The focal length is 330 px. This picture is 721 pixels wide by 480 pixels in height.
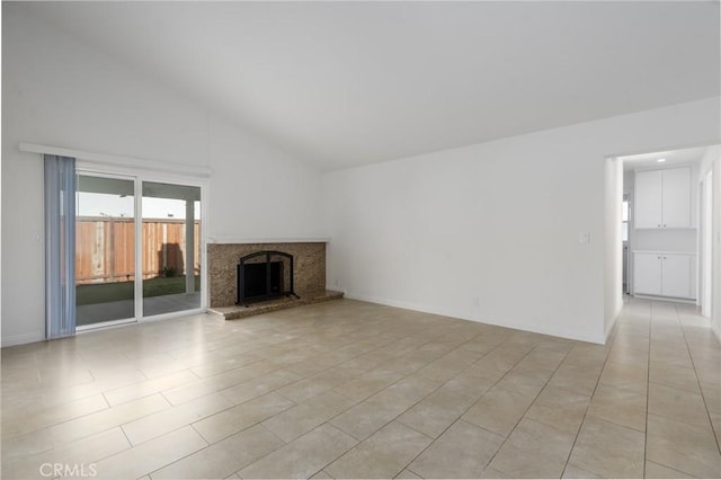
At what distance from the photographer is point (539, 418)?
2281mm

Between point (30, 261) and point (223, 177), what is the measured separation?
2.63 metres

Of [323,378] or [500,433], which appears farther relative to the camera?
[323,378]

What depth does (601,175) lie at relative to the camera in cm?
379

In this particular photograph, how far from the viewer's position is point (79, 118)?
420 centimetres

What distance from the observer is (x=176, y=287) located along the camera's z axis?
5293mm

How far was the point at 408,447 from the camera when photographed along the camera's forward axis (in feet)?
6.49

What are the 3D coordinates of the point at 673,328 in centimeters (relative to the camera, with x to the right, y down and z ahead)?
(417, 118, 446)

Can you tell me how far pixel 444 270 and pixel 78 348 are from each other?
471 cm

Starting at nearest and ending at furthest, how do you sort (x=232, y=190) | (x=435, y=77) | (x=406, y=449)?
(x=406, y=449) → (x=435, y=77) → (x=232, y=190)

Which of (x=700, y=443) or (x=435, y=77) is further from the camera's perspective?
(x=435, y=77)

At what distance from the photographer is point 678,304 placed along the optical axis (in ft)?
19.4

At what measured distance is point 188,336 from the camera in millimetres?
4145

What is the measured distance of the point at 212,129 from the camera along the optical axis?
17.9 ft

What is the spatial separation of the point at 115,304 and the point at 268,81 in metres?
3.84

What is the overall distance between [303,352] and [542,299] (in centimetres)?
301

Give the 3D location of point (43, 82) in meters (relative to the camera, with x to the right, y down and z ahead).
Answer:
(-3.74, -1.85, 3.94)

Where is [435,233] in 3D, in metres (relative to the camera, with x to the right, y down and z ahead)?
(1.18, -0.10, 5.26)

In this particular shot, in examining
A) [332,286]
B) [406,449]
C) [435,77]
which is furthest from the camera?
[332,286]

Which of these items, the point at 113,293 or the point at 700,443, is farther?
the point at 113,293

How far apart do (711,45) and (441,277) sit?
12.0ft

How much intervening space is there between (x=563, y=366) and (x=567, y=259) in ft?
4.68

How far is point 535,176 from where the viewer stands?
4.27 meters
